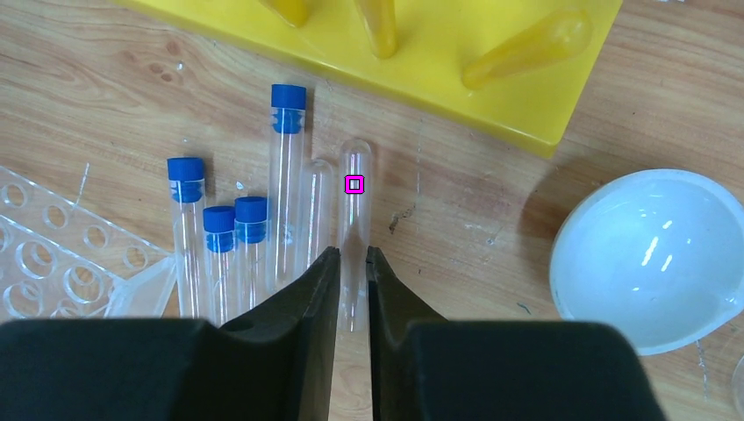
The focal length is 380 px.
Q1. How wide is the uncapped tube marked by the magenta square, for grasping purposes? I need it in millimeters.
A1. 13 mm.

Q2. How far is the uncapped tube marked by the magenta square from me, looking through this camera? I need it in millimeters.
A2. 148 mm.

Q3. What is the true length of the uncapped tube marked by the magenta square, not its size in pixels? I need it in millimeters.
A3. 82 mm.

